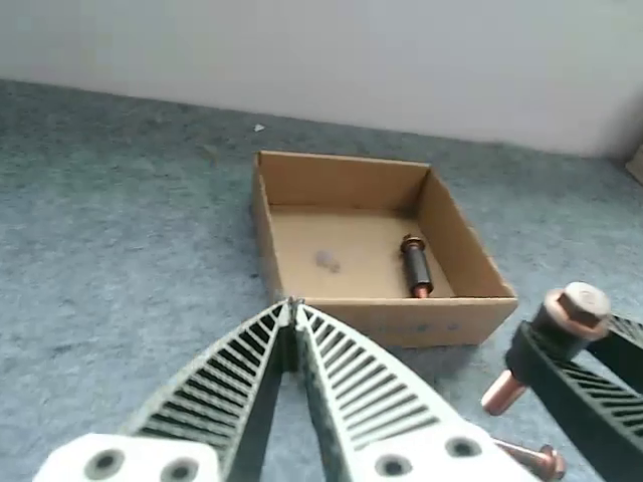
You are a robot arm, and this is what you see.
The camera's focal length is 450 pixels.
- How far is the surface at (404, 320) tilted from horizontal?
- 88 degrees
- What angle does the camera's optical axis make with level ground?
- 42 degrees
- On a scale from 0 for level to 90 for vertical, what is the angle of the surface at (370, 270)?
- 1 degree
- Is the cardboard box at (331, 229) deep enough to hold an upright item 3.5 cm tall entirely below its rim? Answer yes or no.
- Yes
